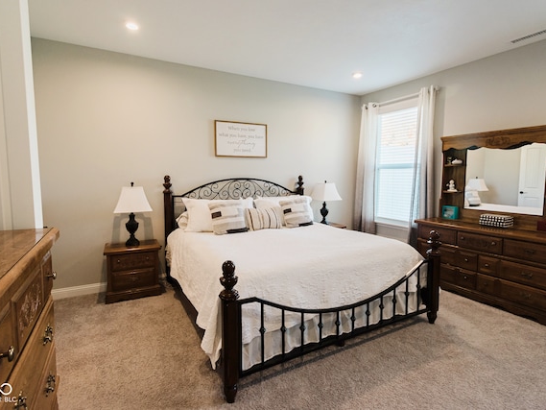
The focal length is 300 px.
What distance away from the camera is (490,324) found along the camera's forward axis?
8.70ft

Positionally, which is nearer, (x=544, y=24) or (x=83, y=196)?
(x=544, y=24)

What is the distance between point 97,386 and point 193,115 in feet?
9.67

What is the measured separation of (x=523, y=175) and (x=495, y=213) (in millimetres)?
492

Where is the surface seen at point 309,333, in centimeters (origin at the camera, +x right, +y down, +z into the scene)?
(27, 94, 218)

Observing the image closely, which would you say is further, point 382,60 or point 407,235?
point 407,235

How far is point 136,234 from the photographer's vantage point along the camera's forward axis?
3601 millimetres

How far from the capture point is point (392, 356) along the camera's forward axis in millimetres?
2190

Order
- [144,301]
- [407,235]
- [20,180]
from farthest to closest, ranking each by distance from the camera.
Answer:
[407,235], [144,301], [20,180]

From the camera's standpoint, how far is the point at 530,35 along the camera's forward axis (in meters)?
2.79

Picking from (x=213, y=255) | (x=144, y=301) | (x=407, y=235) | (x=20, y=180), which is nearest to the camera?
(x=20, y=180)

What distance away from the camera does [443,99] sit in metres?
3.80

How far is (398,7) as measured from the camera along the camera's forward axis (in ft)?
7.86

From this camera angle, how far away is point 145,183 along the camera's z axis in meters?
3.59

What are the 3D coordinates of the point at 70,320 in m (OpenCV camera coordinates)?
(-1.86, 1.06, 2.79)

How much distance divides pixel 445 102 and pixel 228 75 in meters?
2.83

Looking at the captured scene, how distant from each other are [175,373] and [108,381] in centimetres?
41

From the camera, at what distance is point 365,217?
16.0 feet

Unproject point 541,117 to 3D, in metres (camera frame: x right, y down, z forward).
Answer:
(2.71, -0.88, 2.95)

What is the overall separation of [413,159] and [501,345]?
103 inches

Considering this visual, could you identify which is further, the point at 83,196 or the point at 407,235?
the point at 407,235

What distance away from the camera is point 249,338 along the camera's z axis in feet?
6.11

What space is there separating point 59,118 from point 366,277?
3402 mm
